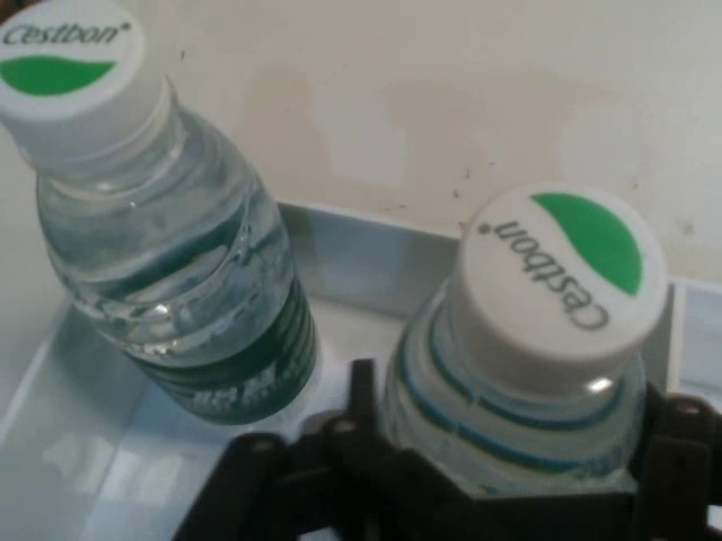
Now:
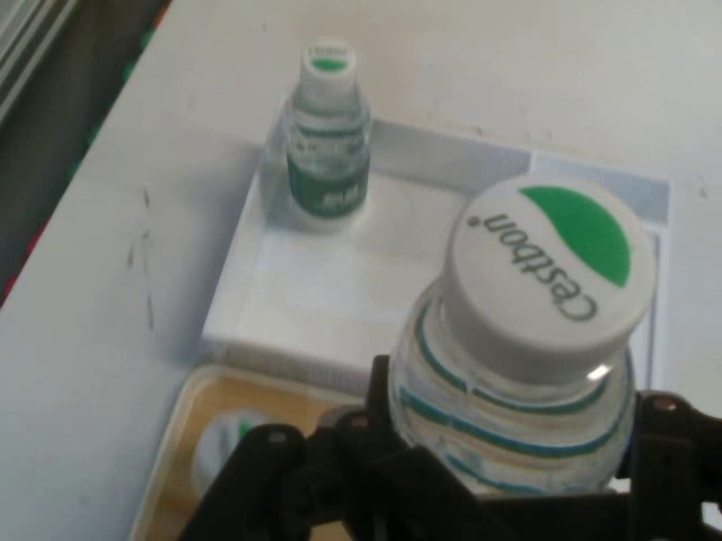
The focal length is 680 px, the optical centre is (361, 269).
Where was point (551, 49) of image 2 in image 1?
[677, 81]
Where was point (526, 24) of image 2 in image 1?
[629, 42]
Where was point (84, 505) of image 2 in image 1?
out of view
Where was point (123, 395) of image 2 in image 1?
out of view
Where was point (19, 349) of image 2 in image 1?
out of view
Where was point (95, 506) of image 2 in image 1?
out of view
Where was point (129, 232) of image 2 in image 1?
out of view
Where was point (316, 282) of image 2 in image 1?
out of view
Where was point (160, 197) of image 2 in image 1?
out of view
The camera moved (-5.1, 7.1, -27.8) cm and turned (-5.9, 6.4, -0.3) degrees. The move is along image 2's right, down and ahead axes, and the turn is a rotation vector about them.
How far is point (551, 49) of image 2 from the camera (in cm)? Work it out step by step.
In image 1: (677, 81)
Lens distortion: small
Without the rotation = (677, 81) rotated by (5.9, -6.4, 0.3) degrees = (599, 15)
Disparity in x = 599 - 551 = 48 px
Pixels from centre = 599 - 361 = 238 px
Depth = (focal length * move right - pixels from centre * move ahead) / disparity = (680 * (-5.1) - 238 * (-27.8)) / 48 = (-3468 - (-6616.4)) / 48 = 3148.4 / 48 = 65.6 cm
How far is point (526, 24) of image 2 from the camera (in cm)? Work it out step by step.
In image 1: (629, 42)
Lens distortion: small
Without the rotation = (629, 42) rotated by (5.9, -6.4, 0.3) degrees = (555, -27)
Disparity in y = -27 - 24 = -51 px
Pixels from centre = -27 - 269 = -296 px
Depth = (focal length * move down - pixels from centre * move ahead) / disparity = (680 * 7.1 - (-296) * (-27.8)) / (-51) = (4828 - 8228.8) / (-51) = -3400.8 / (-51) = 66.7 cm
